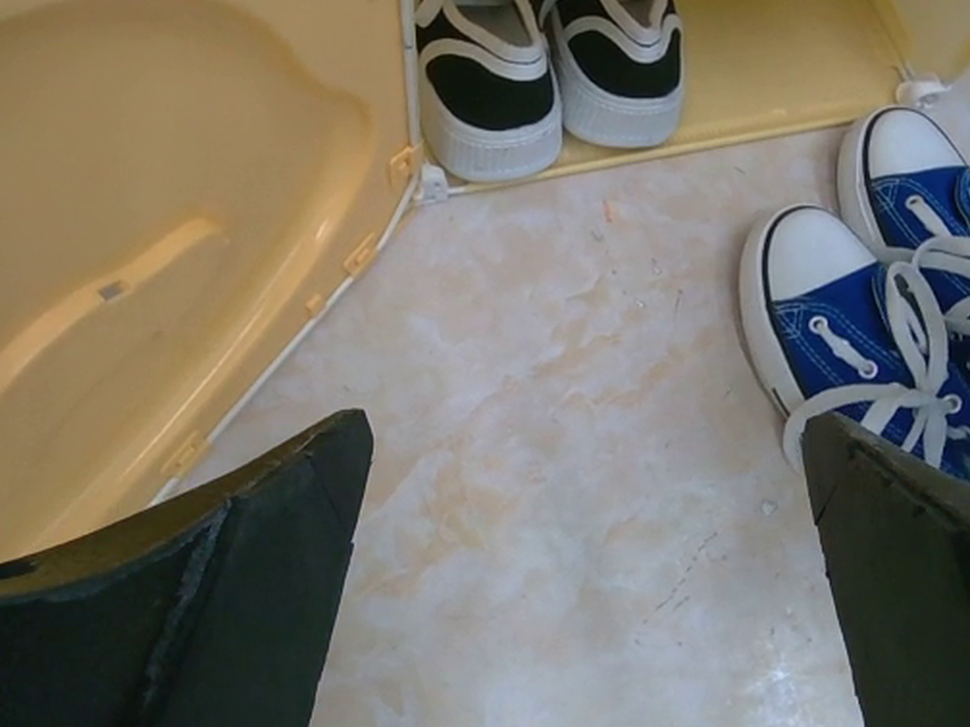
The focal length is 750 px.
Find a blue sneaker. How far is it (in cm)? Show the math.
Position in the image: (845, 329)
Edge pixels: (774, 399), (939, 316)
Size in pixels = √((939 − 774)² + (399 − 316)²) = 185 px
Physical size ≈ 9.5 cm
Depth = focal length × physical size / size in pixels = 750 × 9.5 / 185 = 38.5 cm
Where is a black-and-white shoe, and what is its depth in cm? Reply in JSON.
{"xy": [609, 16], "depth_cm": 39.3}
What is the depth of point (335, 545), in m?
0.131
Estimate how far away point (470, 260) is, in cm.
41.3
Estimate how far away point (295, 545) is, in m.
0.113
